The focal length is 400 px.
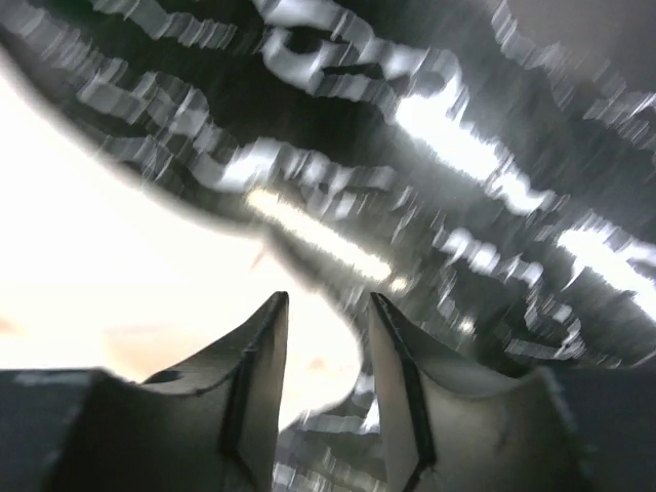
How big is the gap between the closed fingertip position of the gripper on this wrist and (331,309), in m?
0.058

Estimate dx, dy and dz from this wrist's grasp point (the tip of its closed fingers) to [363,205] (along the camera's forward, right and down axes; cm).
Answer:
(2.6, 1.5, -3.9)

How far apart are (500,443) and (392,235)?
0.467 ft

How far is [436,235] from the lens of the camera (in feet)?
0.599

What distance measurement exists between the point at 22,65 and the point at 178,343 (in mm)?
144

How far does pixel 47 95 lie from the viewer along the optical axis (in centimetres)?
15.3

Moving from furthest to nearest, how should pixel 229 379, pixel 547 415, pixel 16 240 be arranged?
pixel 16 240 → pixel 229 379 → pixel 547 415

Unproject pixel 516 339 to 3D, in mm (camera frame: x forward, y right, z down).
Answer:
(216, 99, 48)

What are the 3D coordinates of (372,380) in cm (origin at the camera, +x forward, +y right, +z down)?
(23.4, 2.4, 7.6)

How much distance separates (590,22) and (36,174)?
223 mm

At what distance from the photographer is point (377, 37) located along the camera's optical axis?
141 mm

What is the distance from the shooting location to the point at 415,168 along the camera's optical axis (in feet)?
0.544

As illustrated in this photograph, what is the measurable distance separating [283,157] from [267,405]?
10.0cm

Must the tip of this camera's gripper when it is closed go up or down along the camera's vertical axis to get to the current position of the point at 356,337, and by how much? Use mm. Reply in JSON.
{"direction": "down", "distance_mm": 28}

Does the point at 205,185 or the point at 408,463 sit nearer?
the point at 408,463

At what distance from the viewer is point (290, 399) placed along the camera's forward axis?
241 mm

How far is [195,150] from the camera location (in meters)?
0.163

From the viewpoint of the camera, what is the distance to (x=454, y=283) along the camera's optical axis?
0.644 feet

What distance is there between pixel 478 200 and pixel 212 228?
11.8cm

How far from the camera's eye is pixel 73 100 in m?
0.154

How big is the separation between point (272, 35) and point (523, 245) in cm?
13.9

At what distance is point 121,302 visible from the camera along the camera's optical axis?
0.206 metres

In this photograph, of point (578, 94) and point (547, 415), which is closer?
point (547, 415)

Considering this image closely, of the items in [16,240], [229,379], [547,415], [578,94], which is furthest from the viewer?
[16,240]

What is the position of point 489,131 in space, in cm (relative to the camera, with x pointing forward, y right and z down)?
(15.7, 6.2, -4.7)

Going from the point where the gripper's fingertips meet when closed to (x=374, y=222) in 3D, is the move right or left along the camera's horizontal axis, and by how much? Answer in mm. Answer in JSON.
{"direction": "right", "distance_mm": 21}

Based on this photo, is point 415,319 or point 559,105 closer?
point 559,105
